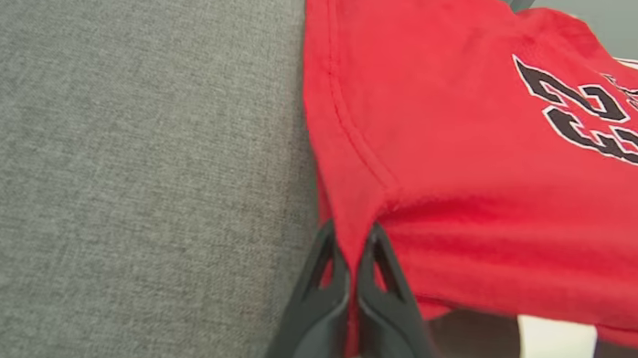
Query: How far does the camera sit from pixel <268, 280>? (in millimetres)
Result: 134
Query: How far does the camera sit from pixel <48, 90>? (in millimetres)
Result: 155
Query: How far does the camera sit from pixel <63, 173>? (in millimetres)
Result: 136
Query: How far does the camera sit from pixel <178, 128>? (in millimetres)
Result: 161
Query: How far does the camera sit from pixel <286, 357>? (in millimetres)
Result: 65
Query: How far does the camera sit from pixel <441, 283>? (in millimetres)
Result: 125
